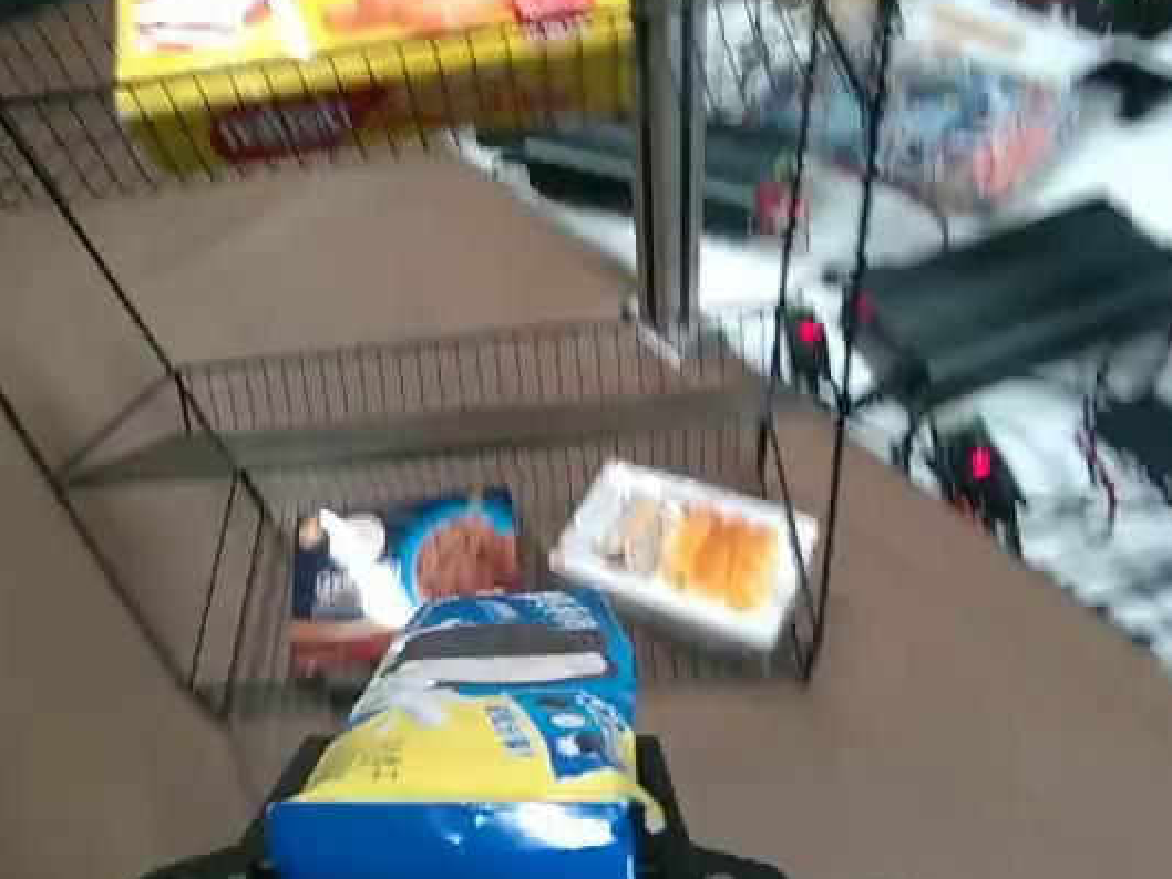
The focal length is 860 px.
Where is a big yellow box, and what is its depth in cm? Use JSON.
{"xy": [242, 63], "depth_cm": 30.9}
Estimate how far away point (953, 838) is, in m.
0.496
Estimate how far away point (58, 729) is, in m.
0.610
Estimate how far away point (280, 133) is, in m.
0.333
